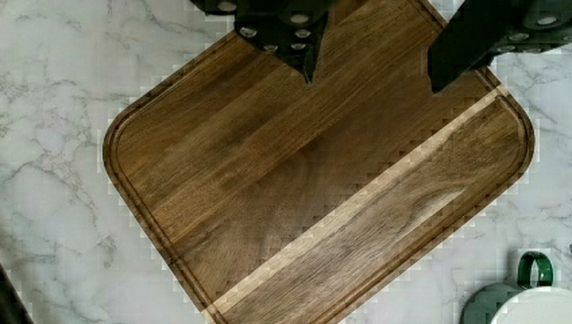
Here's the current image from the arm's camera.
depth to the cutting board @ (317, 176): 44 cm.
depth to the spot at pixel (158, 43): 48 cm.
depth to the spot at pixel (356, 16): 47 cm.
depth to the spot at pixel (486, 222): 43 cm.
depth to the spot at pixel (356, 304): 42 cm.
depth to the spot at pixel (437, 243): 43 cm.
